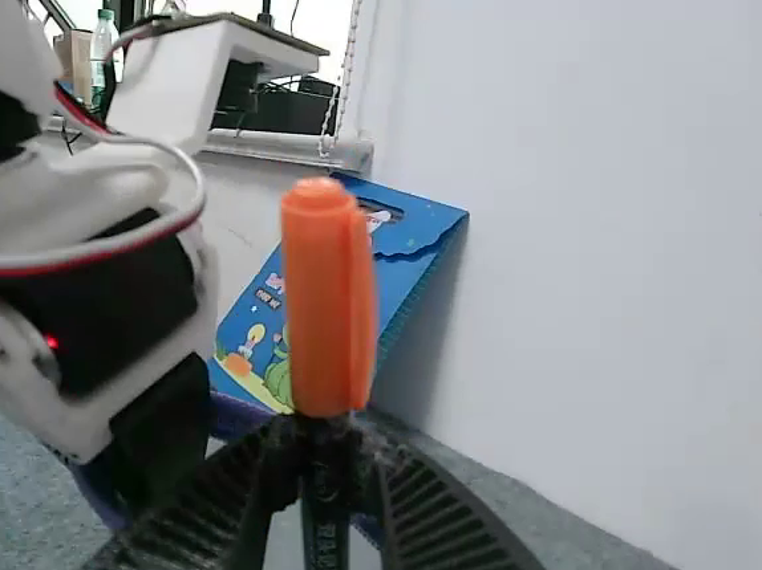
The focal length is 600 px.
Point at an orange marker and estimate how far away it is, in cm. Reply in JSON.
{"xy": [325, 296], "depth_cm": 10.7}
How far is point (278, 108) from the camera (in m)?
0.701
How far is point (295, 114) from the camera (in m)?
0.686
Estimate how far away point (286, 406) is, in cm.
53.4
